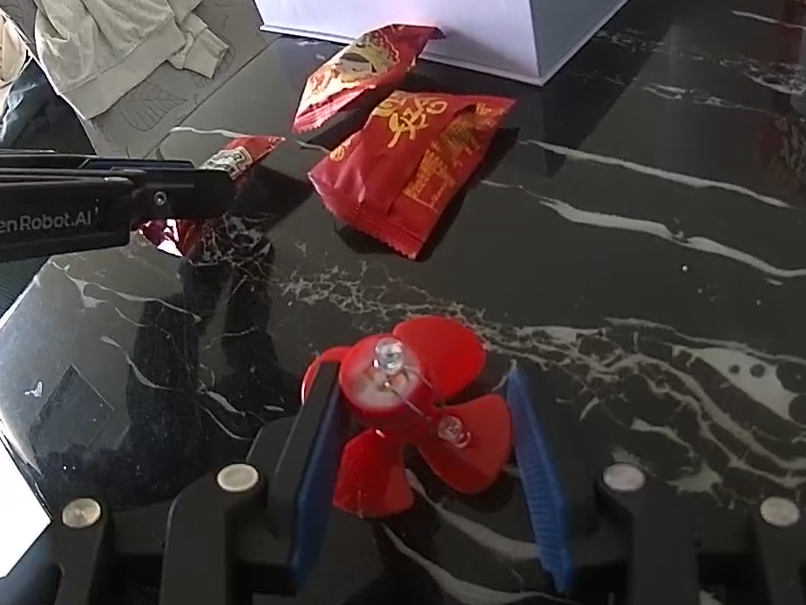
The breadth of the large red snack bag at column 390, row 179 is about 41 millimeters.
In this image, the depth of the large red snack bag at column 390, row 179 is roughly 184 millimeters.
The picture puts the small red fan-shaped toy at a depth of 104 millimeters.
